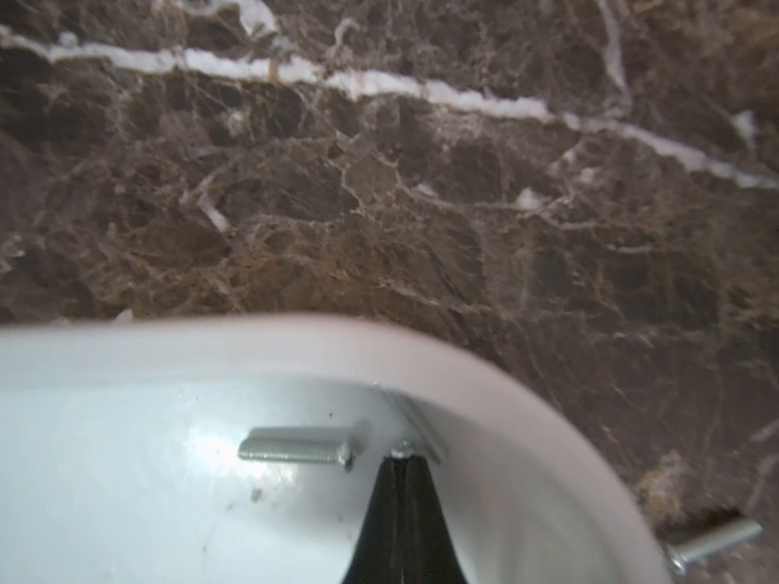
I need to move sideways to line up with the slender silver-grey metal screw at (739, 530), and the move is 0.112 meters right.
The slender silver-grey metal screw at (739, 530) sits 0.108 meters from the camera.
Judging by the wrist camera, the tool tip reaches alignment with the slender silver-grey metal screw at (739, 530) by moving down.
